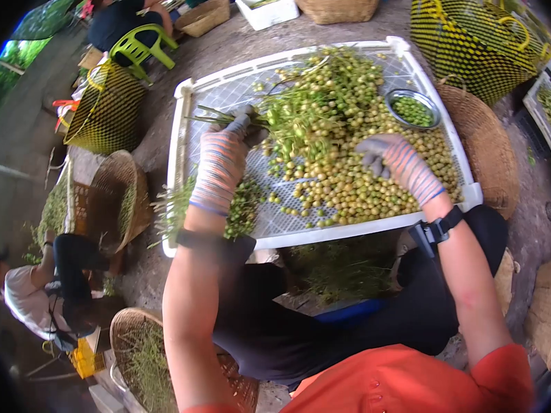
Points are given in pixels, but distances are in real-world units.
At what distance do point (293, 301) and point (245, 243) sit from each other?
52.2cm

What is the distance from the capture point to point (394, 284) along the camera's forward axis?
54.1cm

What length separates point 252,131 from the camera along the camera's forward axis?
32.0 centimetres

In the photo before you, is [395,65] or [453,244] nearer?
[453,244]

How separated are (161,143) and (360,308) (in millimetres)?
1259

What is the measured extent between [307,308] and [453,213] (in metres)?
0.614

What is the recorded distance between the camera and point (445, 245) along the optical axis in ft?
0.795

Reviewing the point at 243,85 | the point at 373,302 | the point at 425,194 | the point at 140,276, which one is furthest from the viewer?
the point at 140,276

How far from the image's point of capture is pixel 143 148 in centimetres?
112.4

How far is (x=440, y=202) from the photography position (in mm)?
243

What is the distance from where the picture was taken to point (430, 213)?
262 millimetres

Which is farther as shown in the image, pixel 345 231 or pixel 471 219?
pixel 345 231

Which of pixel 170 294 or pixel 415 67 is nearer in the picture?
pixel 170 294

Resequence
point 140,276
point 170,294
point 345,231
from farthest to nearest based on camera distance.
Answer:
point 140,276
point 345,231
point 170,294

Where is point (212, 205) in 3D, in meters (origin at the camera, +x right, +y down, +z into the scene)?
(-0.081, -0.001, 0.263)

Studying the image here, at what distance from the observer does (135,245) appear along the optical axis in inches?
38.53

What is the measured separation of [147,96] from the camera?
1.174m

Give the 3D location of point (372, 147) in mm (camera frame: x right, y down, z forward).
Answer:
(157, -97, 311)

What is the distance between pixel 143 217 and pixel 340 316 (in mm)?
947

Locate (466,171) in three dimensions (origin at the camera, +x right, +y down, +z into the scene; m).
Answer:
(0.467, -0.087, 0.356)

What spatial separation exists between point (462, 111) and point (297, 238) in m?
0.883

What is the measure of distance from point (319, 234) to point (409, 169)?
22.8 cm

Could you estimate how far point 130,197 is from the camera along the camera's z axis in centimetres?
98.0
